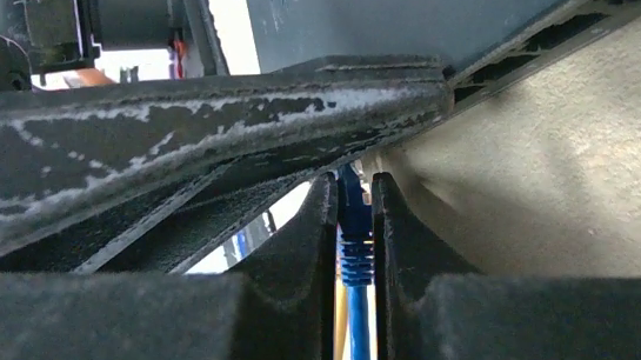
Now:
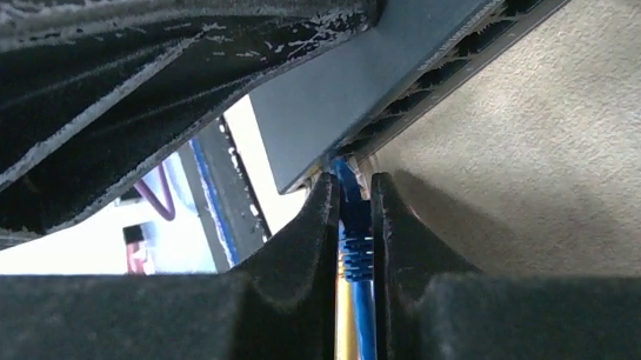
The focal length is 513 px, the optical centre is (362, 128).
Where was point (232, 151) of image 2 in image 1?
hidden
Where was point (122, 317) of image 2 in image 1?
on the gripper
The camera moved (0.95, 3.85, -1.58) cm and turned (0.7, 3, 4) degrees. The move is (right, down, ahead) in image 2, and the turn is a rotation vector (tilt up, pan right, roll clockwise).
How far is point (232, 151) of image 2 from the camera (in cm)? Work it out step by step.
Match in image 1: hidden, so can't triangulate
Depth ≈ 29.8 cm
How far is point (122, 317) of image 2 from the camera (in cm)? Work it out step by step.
Match in image 1: it moves with the camera, so can't triangulate
Depth ≈ 3.2 cm
